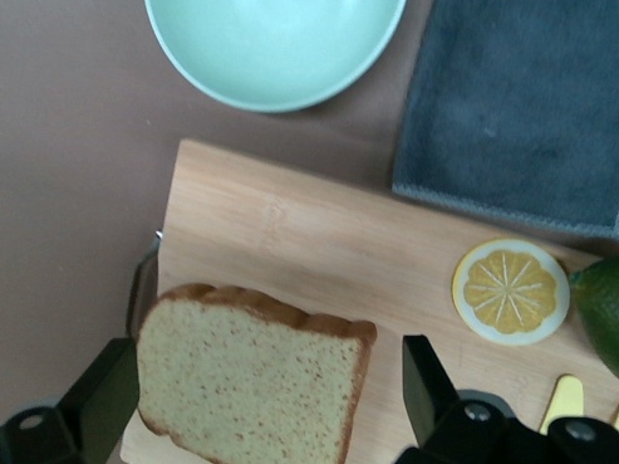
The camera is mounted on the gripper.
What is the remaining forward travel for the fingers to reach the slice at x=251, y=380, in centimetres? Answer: 11.8 centimetres.
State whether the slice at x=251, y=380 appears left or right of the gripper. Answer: Left.
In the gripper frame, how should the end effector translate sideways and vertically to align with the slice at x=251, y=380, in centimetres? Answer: Left by 1.9 centimetres, then down by 8.1 centimetres.
